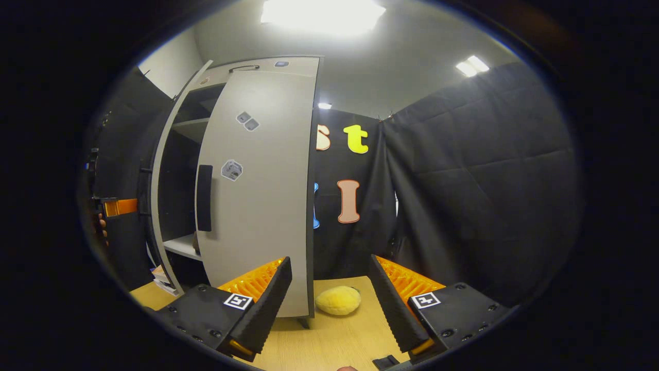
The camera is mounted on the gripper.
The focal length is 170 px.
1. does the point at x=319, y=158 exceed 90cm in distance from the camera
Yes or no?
yes
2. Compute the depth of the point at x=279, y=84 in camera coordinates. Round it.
33cm
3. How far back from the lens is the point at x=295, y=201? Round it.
32cm
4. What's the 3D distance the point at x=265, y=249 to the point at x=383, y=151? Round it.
127cm
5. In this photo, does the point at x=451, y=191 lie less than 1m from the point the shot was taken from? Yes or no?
yes
